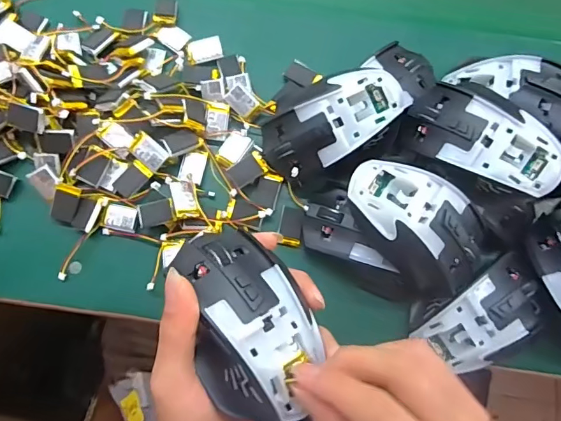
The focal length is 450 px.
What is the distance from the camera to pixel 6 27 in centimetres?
39.5

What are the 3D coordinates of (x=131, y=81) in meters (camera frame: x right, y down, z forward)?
(-0.127, -0.110, 0.387)

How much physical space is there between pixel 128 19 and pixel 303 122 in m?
0.204

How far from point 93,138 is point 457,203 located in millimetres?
293

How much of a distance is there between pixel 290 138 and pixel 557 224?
0.720ft

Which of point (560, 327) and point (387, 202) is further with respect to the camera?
point (560, 327)

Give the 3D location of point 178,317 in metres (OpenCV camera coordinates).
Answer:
(-0.053, 0.055, 0.232)

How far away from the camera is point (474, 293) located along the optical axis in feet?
1.124

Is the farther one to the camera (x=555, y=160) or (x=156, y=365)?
(x=555, y=160)

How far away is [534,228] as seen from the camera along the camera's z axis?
0.368 m

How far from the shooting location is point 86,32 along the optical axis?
414 millimetres

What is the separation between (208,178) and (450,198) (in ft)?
0.655

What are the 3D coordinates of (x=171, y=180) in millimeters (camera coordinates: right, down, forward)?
(-92, -25, 382)

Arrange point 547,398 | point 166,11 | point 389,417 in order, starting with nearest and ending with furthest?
point 389,417
point 166,11
point 547,398

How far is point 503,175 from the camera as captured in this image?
0.321 metres

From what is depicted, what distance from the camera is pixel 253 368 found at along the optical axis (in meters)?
0.234

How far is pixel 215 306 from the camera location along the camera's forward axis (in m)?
0.240

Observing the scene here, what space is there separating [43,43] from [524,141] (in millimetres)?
390

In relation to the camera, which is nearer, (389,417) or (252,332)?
(389,417)

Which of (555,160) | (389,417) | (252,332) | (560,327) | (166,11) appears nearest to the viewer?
(389,417)

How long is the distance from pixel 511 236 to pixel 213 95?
0.275m

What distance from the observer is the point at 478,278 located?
0.346 meters

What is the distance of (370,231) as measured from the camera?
330mm
